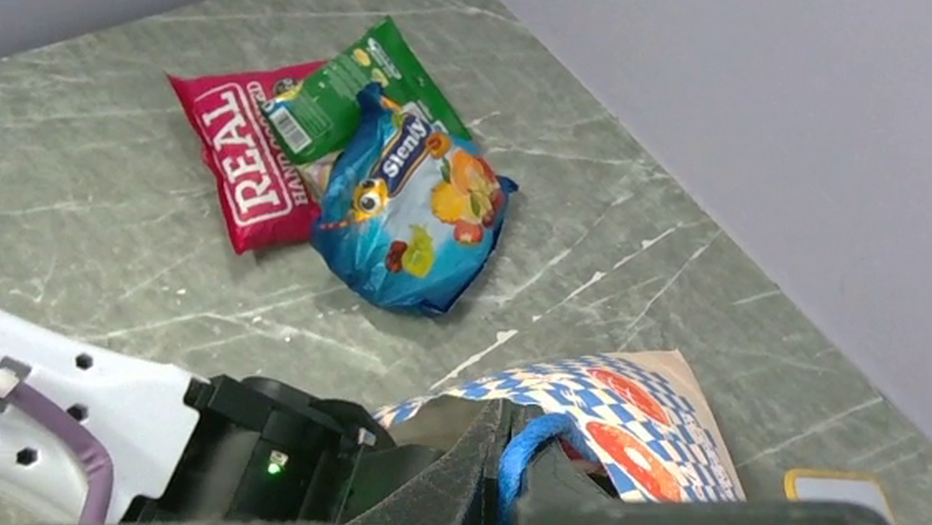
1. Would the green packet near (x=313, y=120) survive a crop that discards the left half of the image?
no
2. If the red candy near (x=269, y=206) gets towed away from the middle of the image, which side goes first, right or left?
left
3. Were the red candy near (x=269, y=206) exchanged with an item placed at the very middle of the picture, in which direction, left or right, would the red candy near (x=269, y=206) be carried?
right
